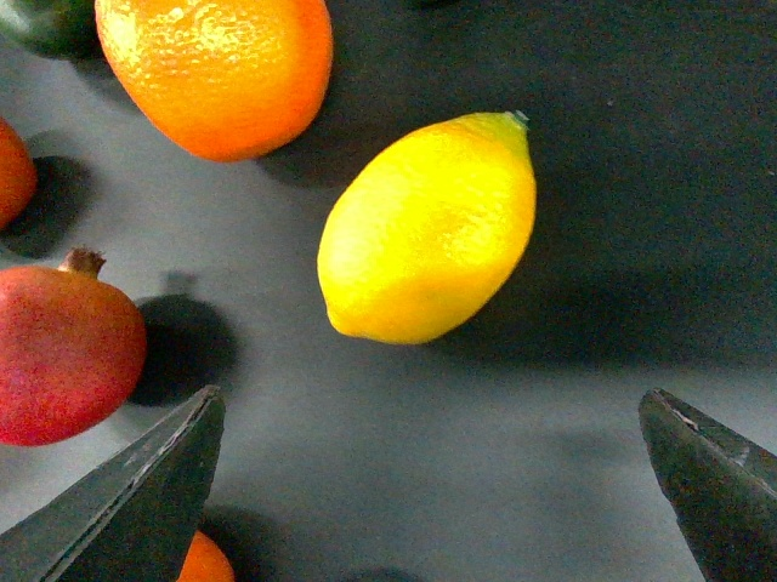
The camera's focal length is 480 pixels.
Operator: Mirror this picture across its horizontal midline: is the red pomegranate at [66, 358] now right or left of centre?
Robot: left
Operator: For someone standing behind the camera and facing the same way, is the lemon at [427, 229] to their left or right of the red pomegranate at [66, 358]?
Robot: right
